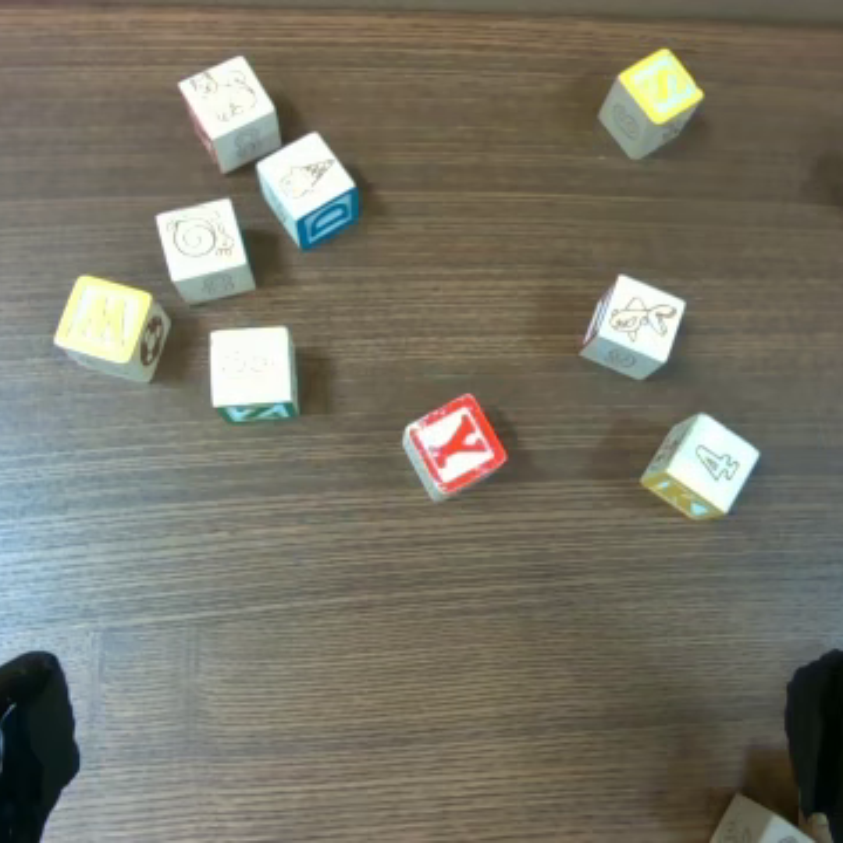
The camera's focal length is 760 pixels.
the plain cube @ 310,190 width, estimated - 3.4cm.
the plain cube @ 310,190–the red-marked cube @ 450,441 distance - 11.8cm.
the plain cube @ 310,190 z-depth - 30.9cm.
